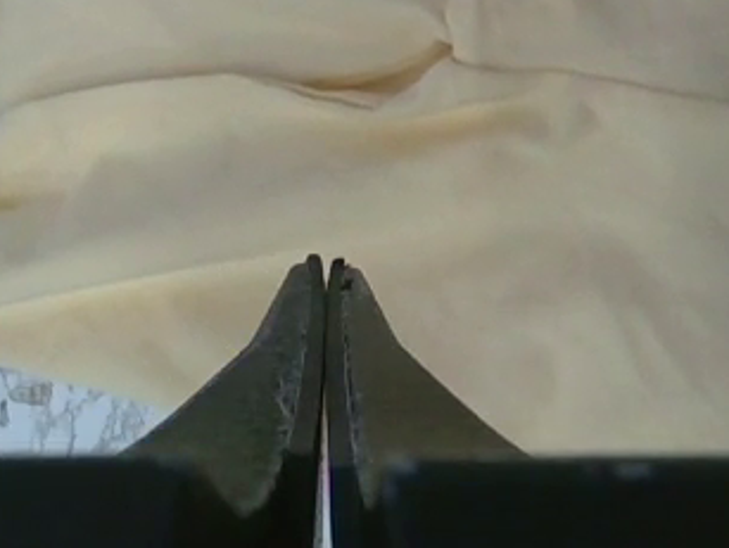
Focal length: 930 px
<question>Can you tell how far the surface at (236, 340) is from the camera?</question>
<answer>0.305 meters</answer>
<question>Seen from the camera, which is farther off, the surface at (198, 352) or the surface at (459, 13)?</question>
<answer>The surface at (198, 352)</answer>
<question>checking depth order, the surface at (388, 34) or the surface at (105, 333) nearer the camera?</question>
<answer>The surface at (388, 34)</answer>
